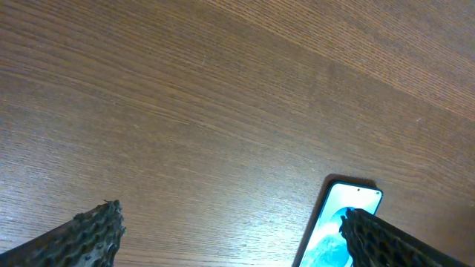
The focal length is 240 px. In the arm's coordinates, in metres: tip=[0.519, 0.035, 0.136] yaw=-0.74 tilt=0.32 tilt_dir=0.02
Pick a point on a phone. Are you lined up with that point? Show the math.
Phone: at (325, 251)
Spot straight below the gripper: (202, 134)
Error right in the picture: about 0.149 m
Error up in the picture: about -0.158 m
Picture right, in the arm's axes = (cos(yaw), sin(yaw)) = (cos(-0.74), sin(-0.74)) = (0.738, -0.674)
Picture up, in the arm's axes = (-sin(yaw), cos(yaw)) = (0.674, 0.738)
Move = error right * picture right + error up * picture up = 0.149 * (0.738, -0.674) + (-0.158) * (0.674, 0.738) = (0.003, -0.217) m
New position = tip + move = (0.519, 0.035) + (0.003, -0.217) = (0.522, -0.182) m
Length of the move = sqrt(0.003^2 + (-0.217)^2) = 0.217 m
Lined up (within 0.02 m)? 0.217 >= 0.02, so no
